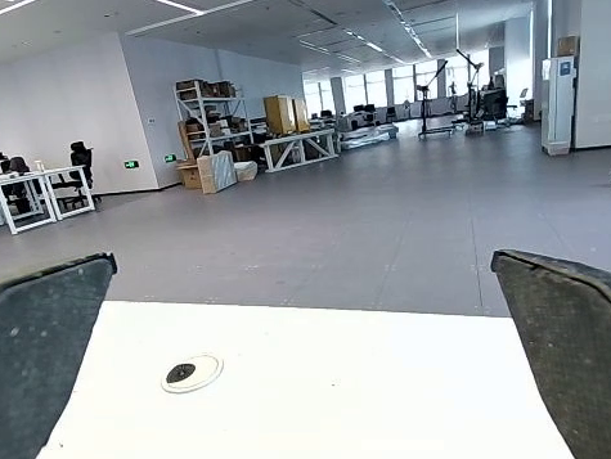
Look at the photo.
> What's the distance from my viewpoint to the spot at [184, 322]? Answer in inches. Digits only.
19.0
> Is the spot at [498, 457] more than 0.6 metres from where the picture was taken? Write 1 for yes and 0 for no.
0
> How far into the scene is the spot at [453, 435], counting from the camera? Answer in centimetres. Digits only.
27.1
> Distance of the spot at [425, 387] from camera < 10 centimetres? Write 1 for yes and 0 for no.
0
